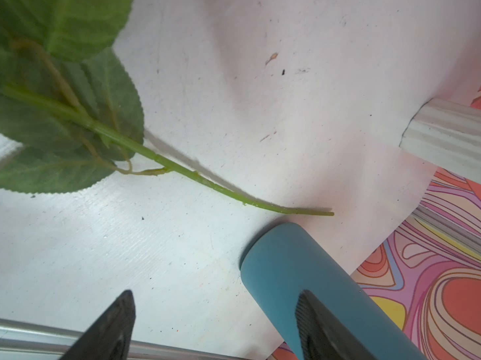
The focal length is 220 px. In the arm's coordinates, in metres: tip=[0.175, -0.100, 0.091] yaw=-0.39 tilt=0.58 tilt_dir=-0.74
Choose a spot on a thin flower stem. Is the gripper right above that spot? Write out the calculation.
Thin flower stem: at (19, 93)
Where the gripper would land: (152, 193)
Error right in the image ≈ -0.042 m
Error up in the image ≈ 0.073 m
Image right, in the arm's axes = (cos(yaw), sin(yaw)) = (cos(-0.39), sin(-0.39)) = (0.925, -0.380)
Image up, in the arm's axes = (-sin(yaw), cos(yaw)) = (0.380, 0.925)
Move = error right · image right + error up · image up = -0.042 · (0.925, -0.380) + 0.073 · (0.380, 0.925) = (-0.011, 0.083) m
Goal = tip + move = (0.175, -0.100) + (-0.011, 0.083) = (0.164, -0.017) m
Distance to move = √((-0.011)² + 0.083²) = 0.084 m
Lined up (within 0.02 m)? 0.084 ≥ 0.02, so no
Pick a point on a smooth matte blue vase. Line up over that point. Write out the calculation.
Smooth matte blue vase: at (287, 265)
Where the gripper would land: (152, 193)
Error right in the image ≈ 0.105 m
Error up in the image ≈ -0.105 m
Image right, in the arm's axes = (cos(yaw), sin(yaw)) = (cos(-0.39), sin(-0.39)) = (0.925, -0.380)
Image up, in the arm's axes = (-sin(yaw), cos(yaw)) = (0.380, 0.925)
Move = error right · image right + error up · image up = 0.105 · (0.925, -0.380) + (-0.105) · (0.380, 0.925) = (0.057, -0.137) m
Goal = tip + move = (0.175, -0.100) + (0.057, -0.137) = (0.232, -0.237) m
Distance to move = √(0.057² + (-0.137)²) = 0.148 m
Lined up before the move (within 0.02 m)? 0.148 ≥ 0.02, so no
